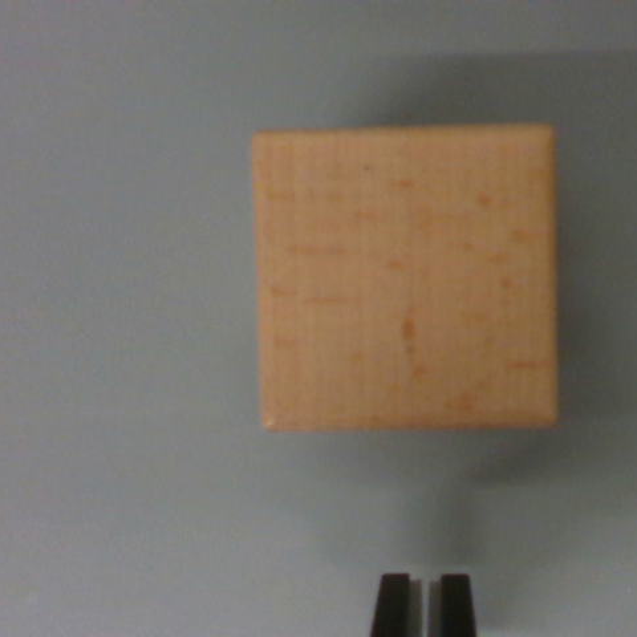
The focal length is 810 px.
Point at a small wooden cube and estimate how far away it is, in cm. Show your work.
Location: (405, 239)
Edge pixels: (404, 127), (407, 426)
Size in the image = sqrt((407 - 404)**2 + (426 - 127)**2) = 299 px
True size ~ 4.3 cm
Distance from the camera = focal length * true size / size in the image = 810 * 4.3 / 299 = 11.6 cm
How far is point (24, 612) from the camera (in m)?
0.164
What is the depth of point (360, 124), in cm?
15.9
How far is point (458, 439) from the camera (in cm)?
16.1
